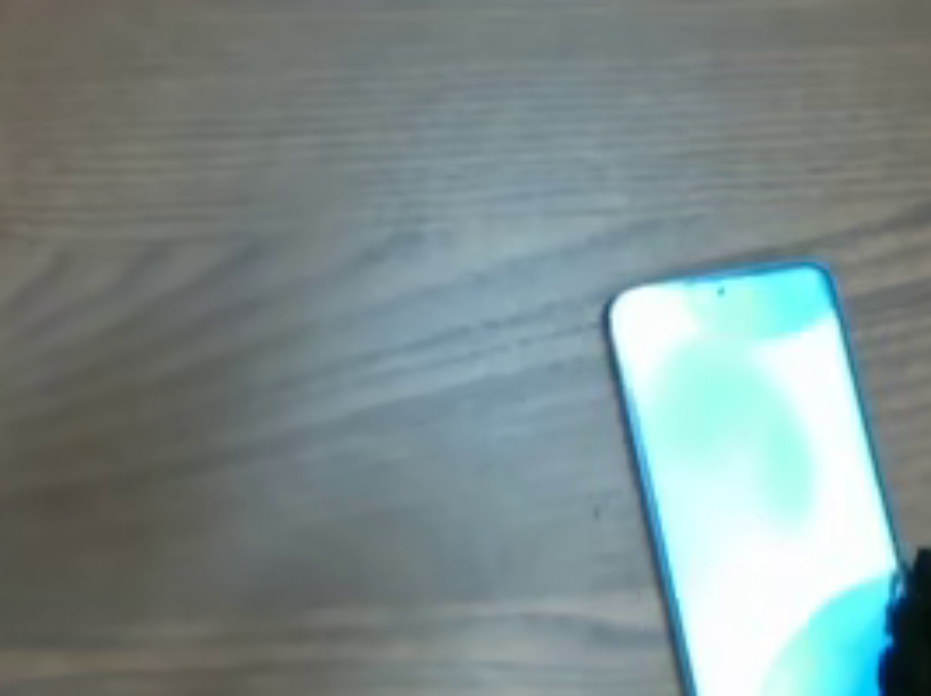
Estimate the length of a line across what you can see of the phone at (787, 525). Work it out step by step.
Real span: about 7.5 cm
Edges: (659, 553), (884, 504)
Span in the image = sqrt((884 - 659)^2 + (553 - 504)^2) = 230 px
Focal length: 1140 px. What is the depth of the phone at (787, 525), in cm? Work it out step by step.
Depth = focal length * real span / span in the image = 1140 * 7.5 / 230 = 37.2 cm
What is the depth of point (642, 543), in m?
0.362
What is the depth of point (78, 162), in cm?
37.8
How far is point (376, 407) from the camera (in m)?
0.367
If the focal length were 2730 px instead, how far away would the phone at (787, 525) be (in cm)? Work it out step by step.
Depth = focal length * real span / span in the image = 2730 * 7.5 / 230 = 89.0 cm
